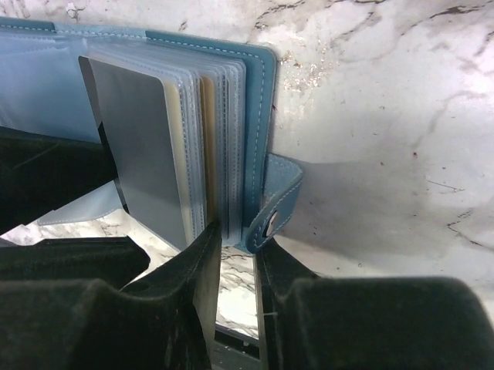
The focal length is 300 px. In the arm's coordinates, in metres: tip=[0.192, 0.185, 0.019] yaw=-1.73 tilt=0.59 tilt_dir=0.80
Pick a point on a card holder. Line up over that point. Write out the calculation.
Card holder: at (273, 177)
Where the gripper would land: (238, 225)
Gap right in the image: about 0.016 m
Gap up in the image: about 0.028 m
Image right, in the arm's axes = (cos(yaw), sin(yaw)) = (cos(-1.73), sin(-1.73)) = (-0.159, -0.987)
Image up, in the arm's axes = (-sin(yaw), cos(yaw)) = (0.987, -0.159)
Move = gap right * image right + gap up * image up = 0.016 * (-0.159, -0.987) + 0.028 * (0.987, -0.159) = (0.025, -0.020) m
Target = tip + move = (0.192, 0.185) + (0.025, -0.020) = (0.217, 0.165) m
Distance to move = sqrt(0.025^2 + (-0.020)^2) = 0.032 m
Lined up before moving (within 0.02 m)? 0.032 >= 0.02, so no
